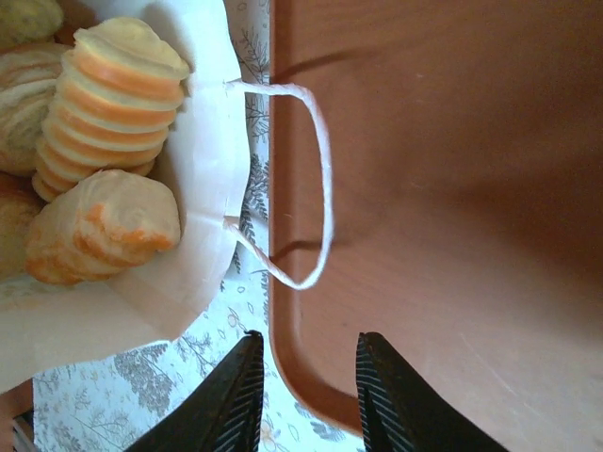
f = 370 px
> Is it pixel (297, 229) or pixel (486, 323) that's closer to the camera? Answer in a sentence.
Pretty sure it's pixel (486, 323).
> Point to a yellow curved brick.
I can't tell, because I don't see any yellow curved brick.
